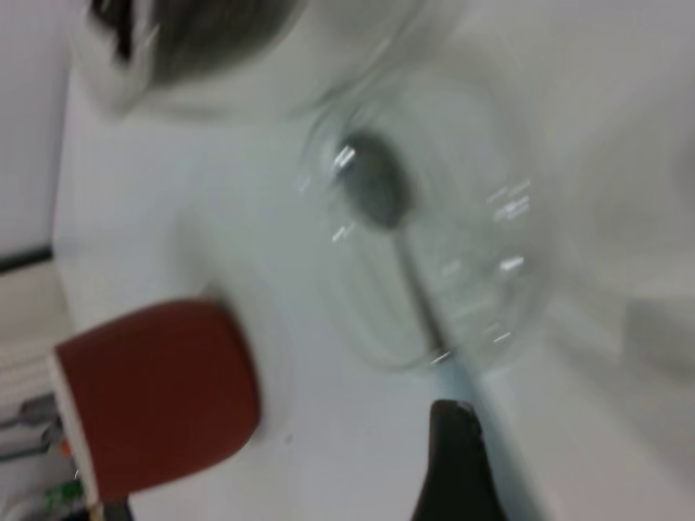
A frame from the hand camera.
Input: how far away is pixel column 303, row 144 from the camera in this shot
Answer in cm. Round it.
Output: 25 cm
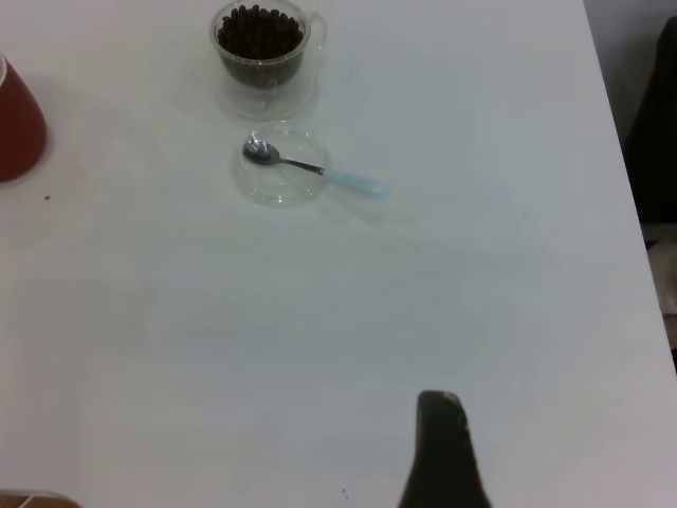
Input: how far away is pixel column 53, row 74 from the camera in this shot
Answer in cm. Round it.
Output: 62 cm
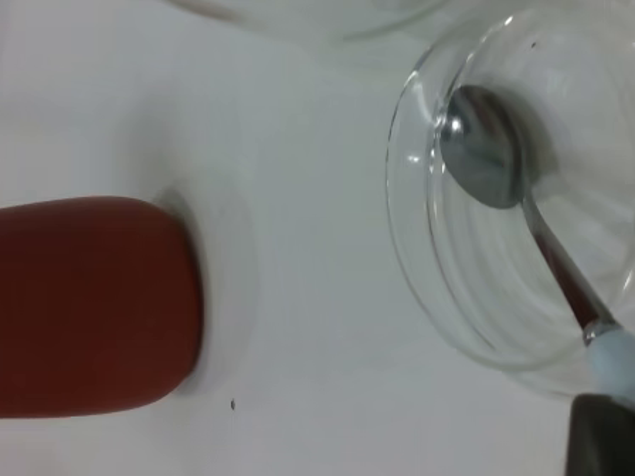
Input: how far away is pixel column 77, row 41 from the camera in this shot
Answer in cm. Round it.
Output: 51 cm
